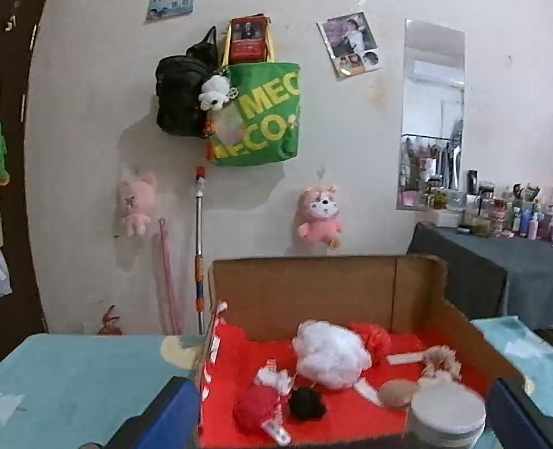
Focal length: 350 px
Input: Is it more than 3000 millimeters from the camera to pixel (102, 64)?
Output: No
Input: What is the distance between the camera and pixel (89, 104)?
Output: It's about 133.1 centimeters away.
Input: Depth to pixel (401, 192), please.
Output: Roughly 140.8 centimeters.
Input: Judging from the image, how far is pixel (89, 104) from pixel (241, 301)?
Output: Straight line: 131.4 centimeters.
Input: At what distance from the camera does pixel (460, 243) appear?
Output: I'd estimate 107.4 centimeters.
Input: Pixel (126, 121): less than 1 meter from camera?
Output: No
